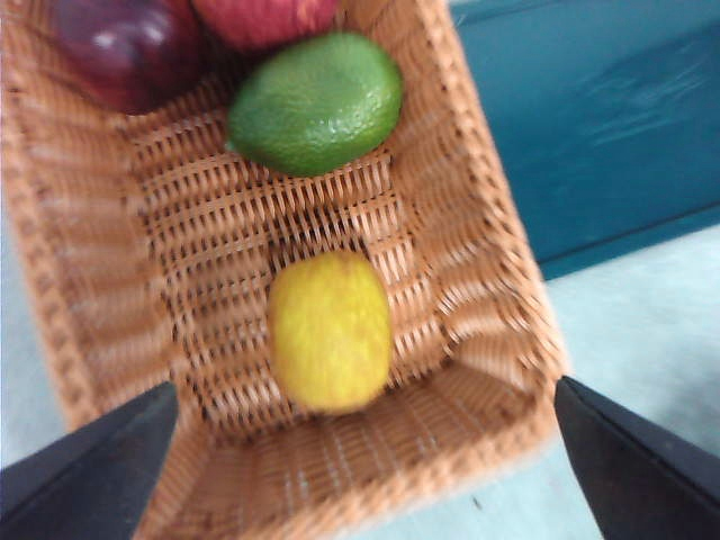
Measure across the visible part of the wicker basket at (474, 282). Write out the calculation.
Actual size ≈ 19.6 cm
Edges: (33, 311), (500, 163)
Apparent size = √((500 − 33)² + (311 − 163)²) = 490 px
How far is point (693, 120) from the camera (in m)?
0.29
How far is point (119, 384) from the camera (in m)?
0.21
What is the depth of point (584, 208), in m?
0.28
